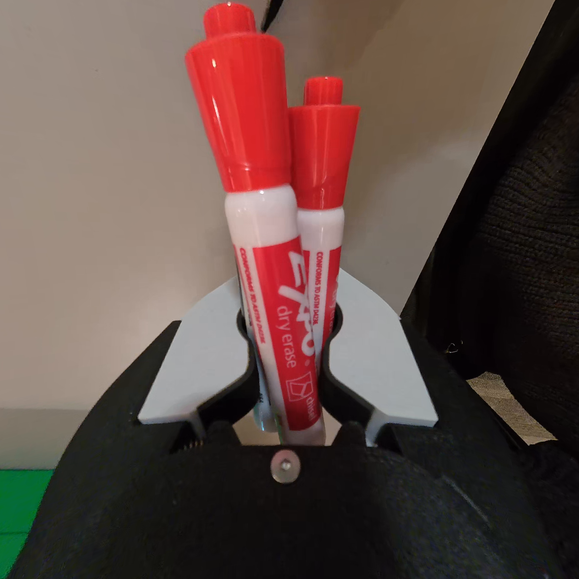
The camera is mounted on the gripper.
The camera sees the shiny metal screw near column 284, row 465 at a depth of 5 centimeters.
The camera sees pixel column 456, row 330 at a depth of 27 centimeters.
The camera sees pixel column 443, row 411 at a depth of 6 centimeters.
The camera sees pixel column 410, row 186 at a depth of 16 centimeters.
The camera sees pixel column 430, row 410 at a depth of 6 centimeters.
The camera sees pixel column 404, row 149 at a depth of 15 centimeters.
